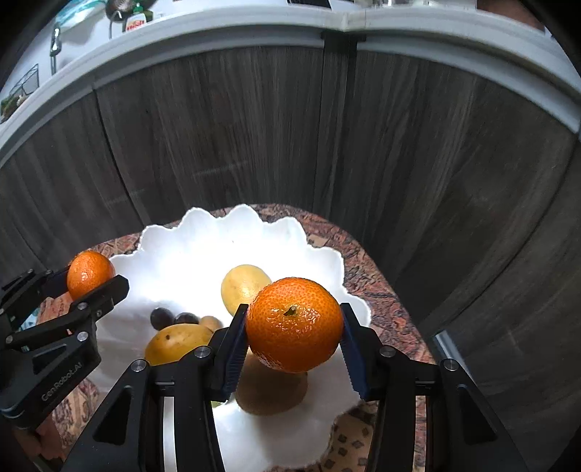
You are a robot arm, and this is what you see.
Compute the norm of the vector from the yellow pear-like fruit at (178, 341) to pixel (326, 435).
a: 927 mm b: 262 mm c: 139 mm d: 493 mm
c
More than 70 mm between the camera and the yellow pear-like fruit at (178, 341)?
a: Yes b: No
a
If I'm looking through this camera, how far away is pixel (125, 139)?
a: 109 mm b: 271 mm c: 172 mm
b
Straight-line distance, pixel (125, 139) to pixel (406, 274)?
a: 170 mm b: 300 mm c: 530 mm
c
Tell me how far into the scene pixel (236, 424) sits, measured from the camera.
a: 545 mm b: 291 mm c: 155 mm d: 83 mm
c
